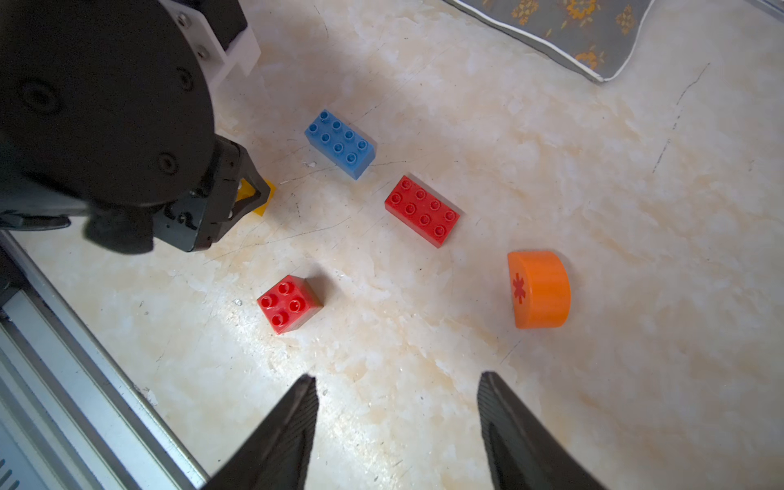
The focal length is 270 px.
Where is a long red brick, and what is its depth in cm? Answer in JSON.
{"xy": [422, 210], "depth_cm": 25.5}
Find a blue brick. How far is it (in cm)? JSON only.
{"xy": [339, 144], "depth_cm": 26.4}
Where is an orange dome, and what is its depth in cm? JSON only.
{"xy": [540, 290], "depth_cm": 22.1}
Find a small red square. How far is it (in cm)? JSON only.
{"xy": [289, 303], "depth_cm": 21.6}
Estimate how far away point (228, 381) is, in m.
0.244
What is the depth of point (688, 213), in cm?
26.9
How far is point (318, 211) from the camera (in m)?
0.275
